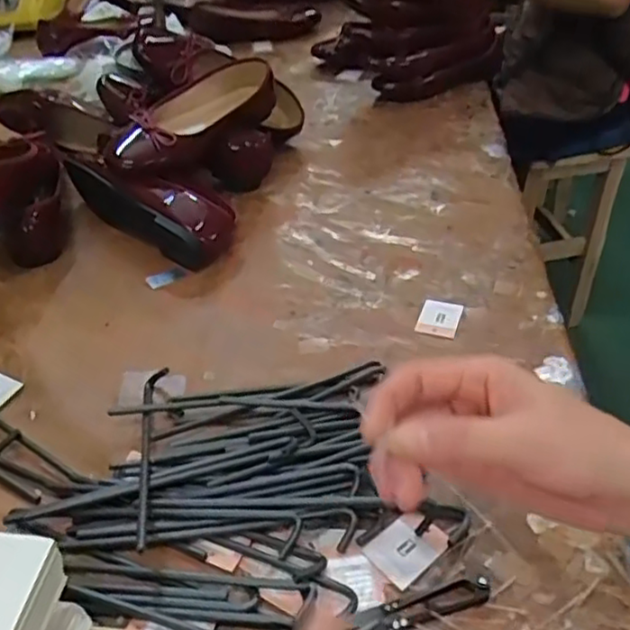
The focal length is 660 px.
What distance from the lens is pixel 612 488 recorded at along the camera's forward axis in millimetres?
283

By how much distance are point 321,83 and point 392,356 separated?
0.593 m

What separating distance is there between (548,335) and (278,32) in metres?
0.756

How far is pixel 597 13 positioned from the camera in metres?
1.015

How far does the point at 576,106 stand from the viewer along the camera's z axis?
1167 mm

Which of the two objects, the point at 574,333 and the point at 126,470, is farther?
the point at 574,333

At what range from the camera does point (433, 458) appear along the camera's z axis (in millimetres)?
280

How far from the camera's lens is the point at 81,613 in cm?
40.6

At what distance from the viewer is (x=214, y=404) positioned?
551mm

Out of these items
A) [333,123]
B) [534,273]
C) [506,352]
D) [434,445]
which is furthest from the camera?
[333,123]

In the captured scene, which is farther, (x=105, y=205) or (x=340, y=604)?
(x=105, y=205)

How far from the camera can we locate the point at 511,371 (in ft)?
1.013

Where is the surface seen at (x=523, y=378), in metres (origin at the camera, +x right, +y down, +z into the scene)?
(0.097, 0.029, 0.306)

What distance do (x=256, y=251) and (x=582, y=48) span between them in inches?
28.63

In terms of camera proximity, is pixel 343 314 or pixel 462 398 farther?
pixel 343 314

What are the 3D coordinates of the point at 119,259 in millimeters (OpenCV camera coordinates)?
(-216, -62, 731)

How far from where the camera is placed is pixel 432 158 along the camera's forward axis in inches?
34.75

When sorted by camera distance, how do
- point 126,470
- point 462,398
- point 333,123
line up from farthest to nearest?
1. point 333,123
2. point 126,470
3. point 462,398

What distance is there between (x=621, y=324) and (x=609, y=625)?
142.6cm

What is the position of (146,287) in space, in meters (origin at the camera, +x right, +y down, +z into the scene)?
(-0.172, -0.029, 0.678)

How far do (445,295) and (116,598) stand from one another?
16.20 inches

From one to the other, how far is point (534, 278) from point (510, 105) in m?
0.602

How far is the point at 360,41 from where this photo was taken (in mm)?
946
